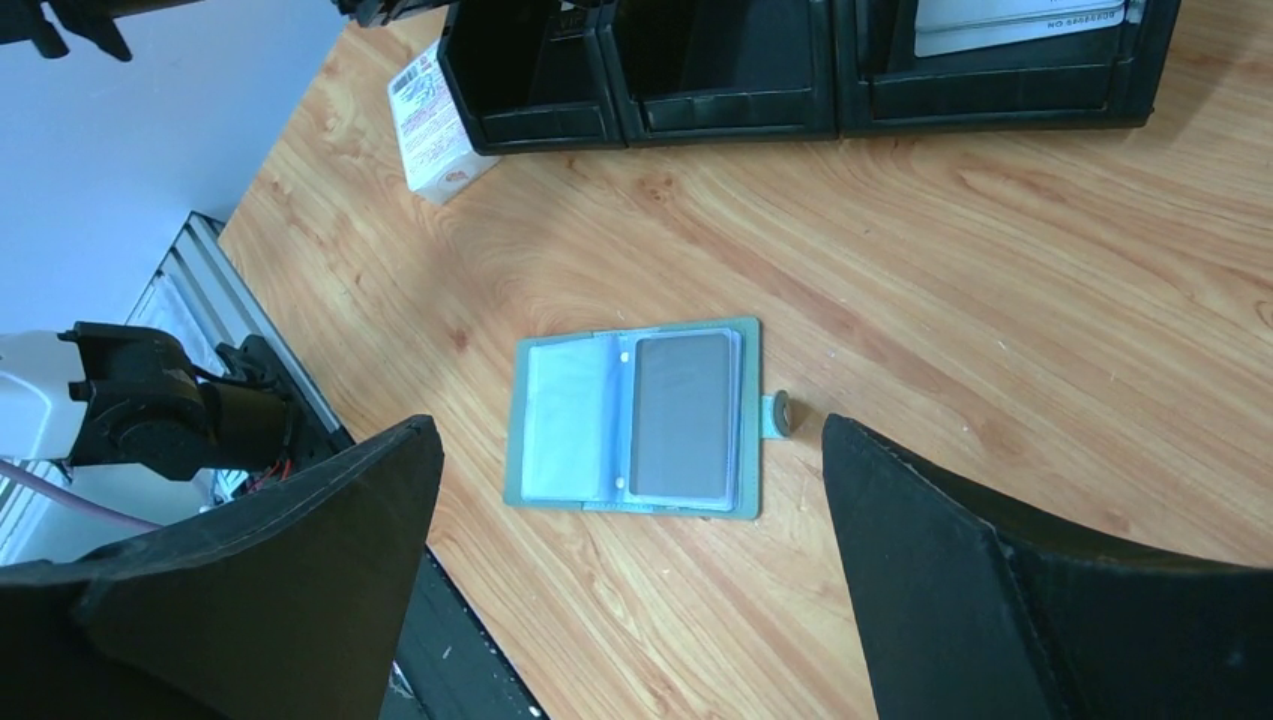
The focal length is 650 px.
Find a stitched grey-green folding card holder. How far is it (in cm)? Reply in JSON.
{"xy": [674, 431], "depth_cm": 34.3}
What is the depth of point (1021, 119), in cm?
27.2
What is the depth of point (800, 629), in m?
0.301
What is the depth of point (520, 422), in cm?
39.9
